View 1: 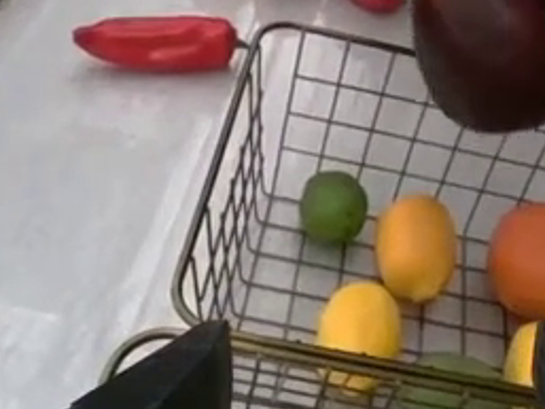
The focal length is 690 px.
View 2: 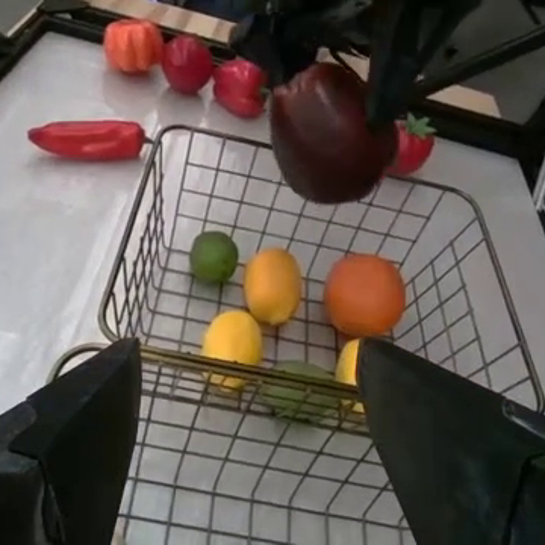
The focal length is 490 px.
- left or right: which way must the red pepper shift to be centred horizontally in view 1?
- right
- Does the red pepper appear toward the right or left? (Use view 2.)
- left
